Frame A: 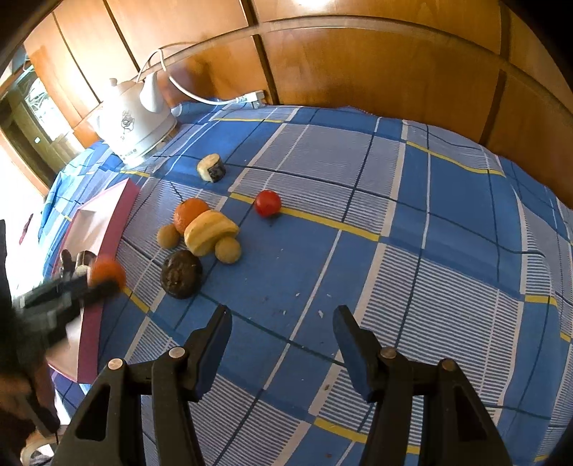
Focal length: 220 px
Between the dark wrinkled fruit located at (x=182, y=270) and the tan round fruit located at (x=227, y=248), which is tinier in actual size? tan round fruit
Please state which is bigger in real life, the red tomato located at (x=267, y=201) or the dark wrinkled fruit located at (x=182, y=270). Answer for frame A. dark wrinkled fruit
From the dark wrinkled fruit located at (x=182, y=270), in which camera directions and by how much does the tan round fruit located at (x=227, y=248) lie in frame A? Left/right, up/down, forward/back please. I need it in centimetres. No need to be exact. 4 to the right, then 2 up, then 1 forward
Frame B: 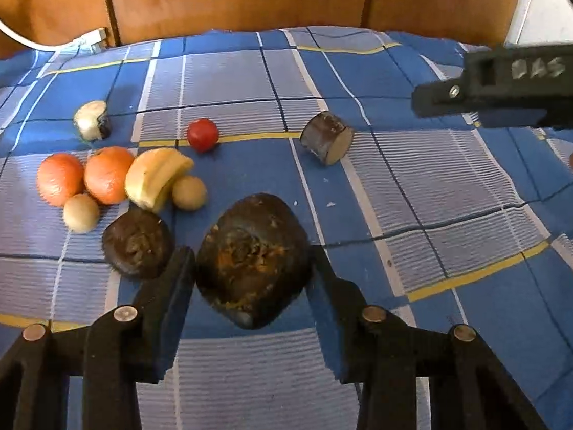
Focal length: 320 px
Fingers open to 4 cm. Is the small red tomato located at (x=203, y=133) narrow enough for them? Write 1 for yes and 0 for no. 1
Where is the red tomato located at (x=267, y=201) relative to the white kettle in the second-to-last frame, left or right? right
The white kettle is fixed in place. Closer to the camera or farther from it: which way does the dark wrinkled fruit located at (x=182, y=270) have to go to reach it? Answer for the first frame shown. farther
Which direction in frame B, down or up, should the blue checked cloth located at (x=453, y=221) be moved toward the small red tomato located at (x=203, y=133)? up
